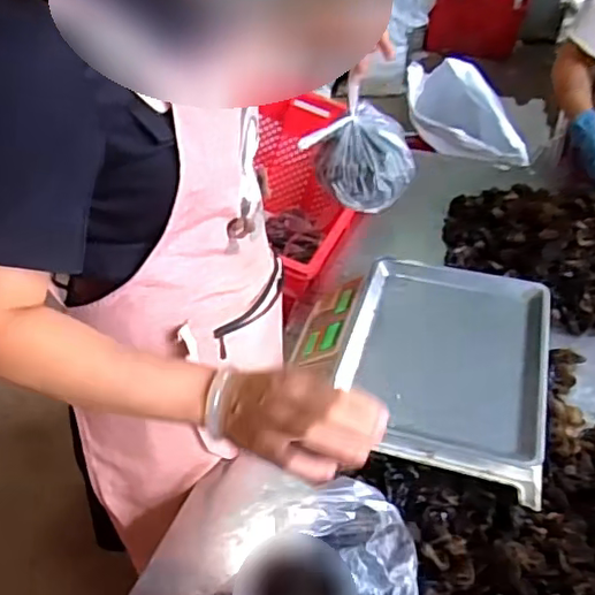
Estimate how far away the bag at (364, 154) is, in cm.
92.0
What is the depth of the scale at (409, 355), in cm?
87.7
